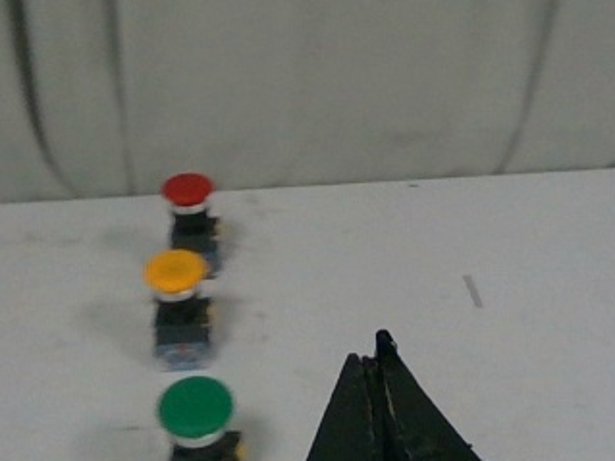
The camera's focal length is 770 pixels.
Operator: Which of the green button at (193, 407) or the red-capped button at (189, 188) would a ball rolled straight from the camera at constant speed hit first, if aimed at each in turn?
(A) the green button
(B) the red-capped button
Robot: (A)
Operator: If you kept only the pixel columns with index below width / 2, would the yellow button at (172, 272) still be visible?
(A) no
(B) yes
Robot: (B)
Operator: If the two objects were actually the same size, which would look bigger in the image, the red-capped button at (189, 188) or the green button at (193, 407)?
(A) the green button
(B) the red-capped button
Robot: (A)
